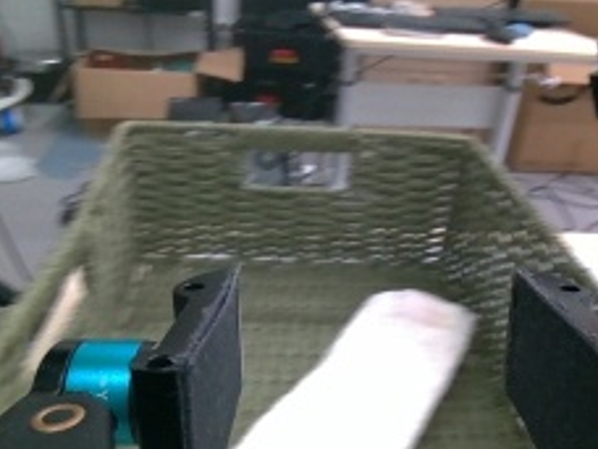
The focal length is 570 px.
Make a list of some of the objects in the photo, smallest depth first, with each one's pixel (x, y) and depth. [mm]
1. white desk: [494, 108]; 2017 mm
2. cardboard box: [108, 85]; 2372 mm

